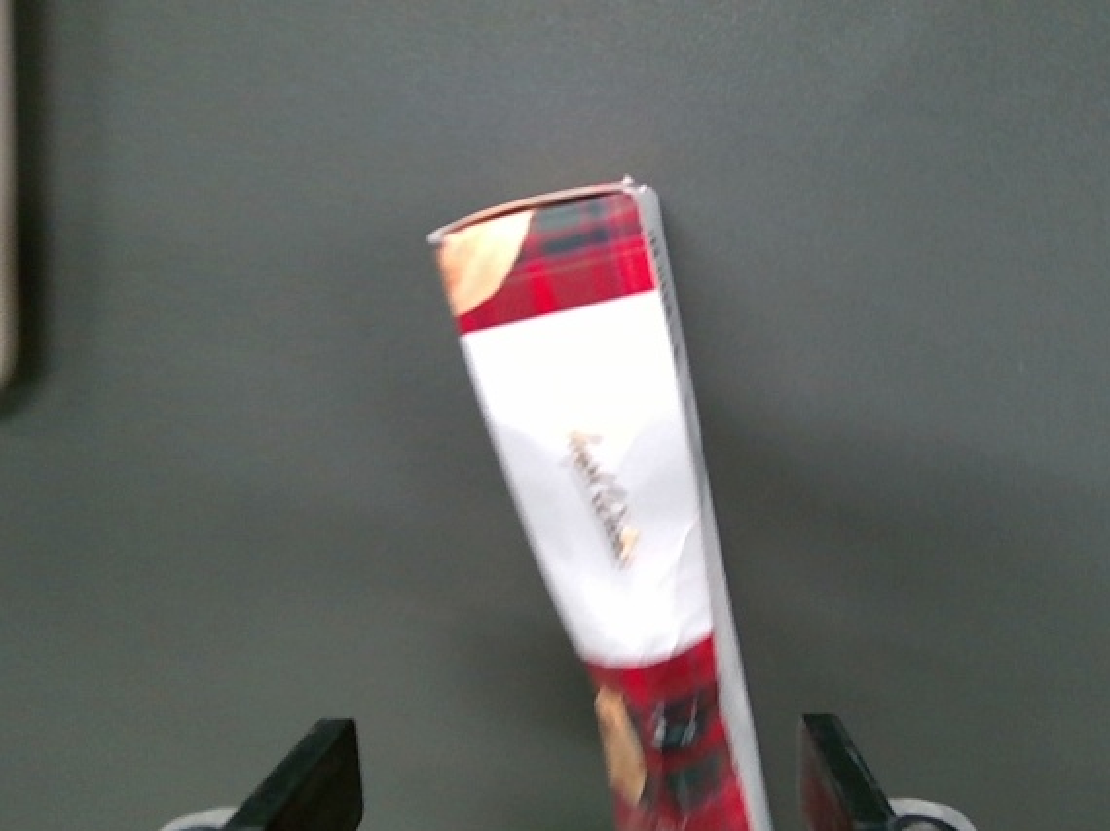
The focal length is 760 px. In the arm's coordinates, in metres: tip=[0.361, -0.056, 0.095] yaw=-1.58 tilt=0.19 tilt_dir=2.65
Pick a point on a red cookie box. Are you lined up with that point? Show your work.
Red cookie box: pixel (606, 567)
Spot straight below the gripper: (578, 696)
Offset right in the picture ≈ 0.008 m
Offset up in the picture ≈ 0.034 m
Picture right, in the arm's axes = (cos(yaw), sin(yaw)) = (cos(-1.58), sin(-1.58)) = (-0.009, -1.000)
Picture up, in the arm's axes = (-sin(yaw), cos(yaw)) = (1.000, -0.009)
Move = offset right × picture right + offset up × picture up = 0.008 × (-0.009, -1.000) + 0.034 × (1.000, -0.009) = (0.034, -0.008) m
New position = tip + move = (0.361, -0.056) + (0.034, -0.008) = (0.395, -0.064) m
Length of the move = √(0.034² + (-0.008)²) = 0.035 m
Lined up (within 0.02 m)? 0.035 ≥ 0.02, so no
